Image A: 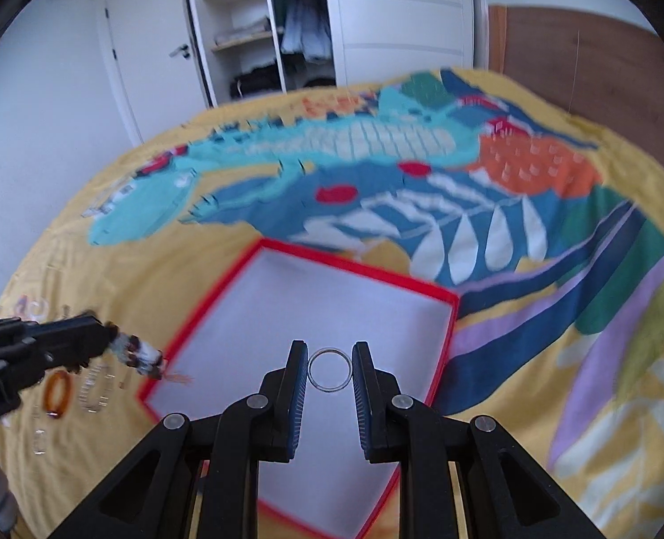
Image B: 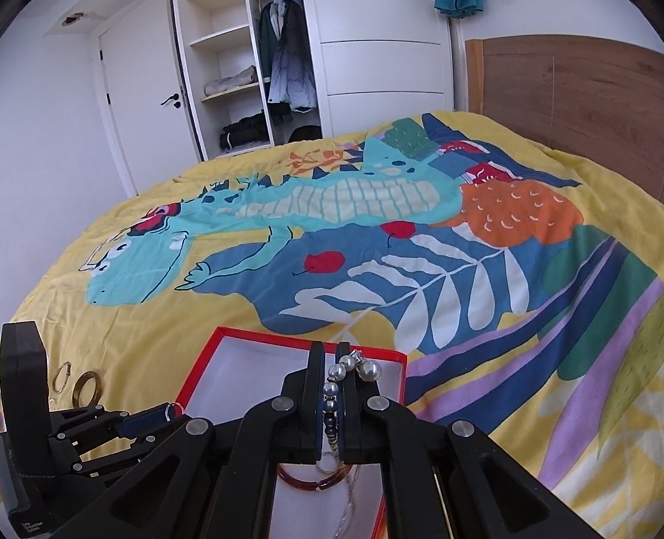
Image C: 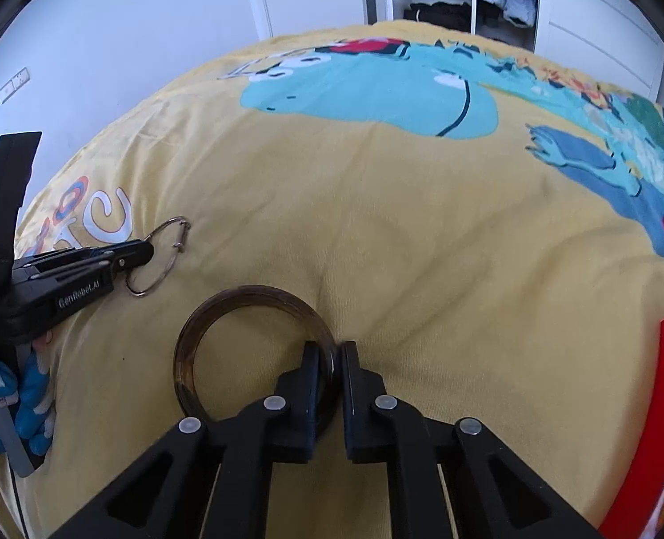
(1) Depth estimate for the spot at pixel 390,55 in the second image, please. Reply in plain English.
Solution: Close to 1.059 m.
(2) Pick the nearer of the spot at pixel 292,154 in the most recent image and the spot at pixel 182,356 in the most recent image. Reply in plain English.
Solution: It's the spot at pixel 182,356 in the most recent image.
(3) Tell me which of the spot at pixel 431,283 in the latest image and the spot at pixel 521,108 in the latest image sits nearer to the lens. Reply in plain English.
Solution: The spot at pixel 431,283 in the latest image, I think.
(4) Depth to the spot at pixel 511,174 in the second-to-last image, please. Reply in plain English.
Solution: Estimated at 0.462 m.
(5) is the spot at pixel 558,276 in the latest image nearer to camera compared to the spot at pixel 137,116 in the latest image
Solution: Yes.
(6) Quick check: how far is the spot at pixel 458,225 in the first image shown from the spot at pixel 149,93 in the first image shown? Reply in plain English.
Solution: Around 2.343 m, point to point.
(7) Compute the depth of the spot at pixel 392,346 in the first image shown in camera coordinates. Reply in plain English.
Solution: Its depth is about 0.221 m.
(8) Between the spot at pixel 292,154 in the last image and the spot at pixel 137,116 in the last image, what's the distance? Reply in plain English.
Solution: I'd say 0.452 m.
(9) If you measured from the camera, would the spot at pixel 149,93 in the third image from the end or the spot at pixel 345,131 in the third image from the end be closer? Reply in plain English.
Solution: The spot at pixel 345,131 in the third image from the end is the nearer one.
